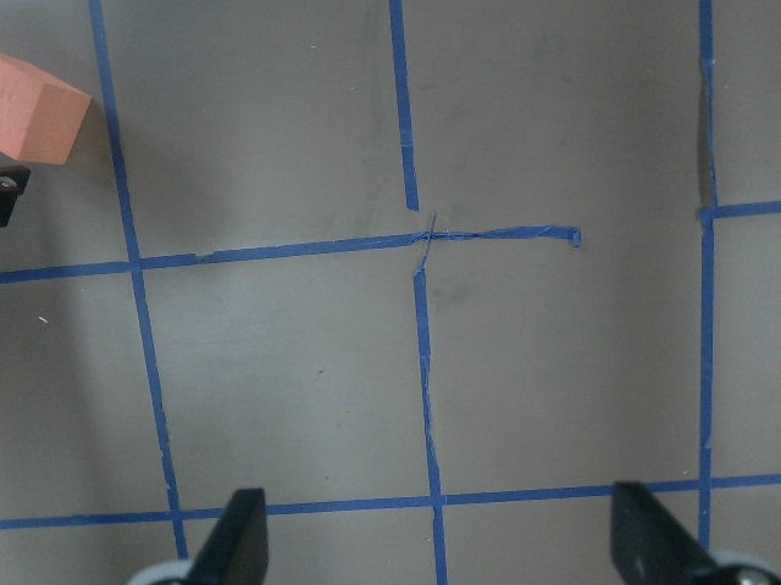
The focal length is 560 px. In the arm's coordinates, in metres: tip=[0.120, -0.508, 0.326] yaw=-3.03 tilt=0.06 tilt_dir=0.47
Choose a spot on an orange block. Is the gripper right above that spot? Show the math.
Orange block: at (42, 110)
Spot straight below the gripper: (431, 315)
Gap right in the picture ~ -0.290 m
Gap up in the picture ~ 0.169 m
Picture right, in the arm's axes = (cos(yaw), sin(yaw)) = (cos(-3.03), sin(-3.03)) = (-0.994, -0.111)
Picture up, in the arm's axes = (-sin(yaw), cos(yaw)) = (0.111, -0.994)
Move = gap right * picture right + gap up * picture up = -0.290 * (-0.994, -0.111) + 0.169 * (0.111, -0.994) = (0.307, -0.136) m
Target = tip + move = (0.120, -0.508) + (0.307, -0.136) = (0.427, -0.644) m
Length of the move = sqrt(0.307**2 + (-0.136)**2) = 0.336 m
Lined up (within 0.02 m)? 0.336 >= 0.02, so no
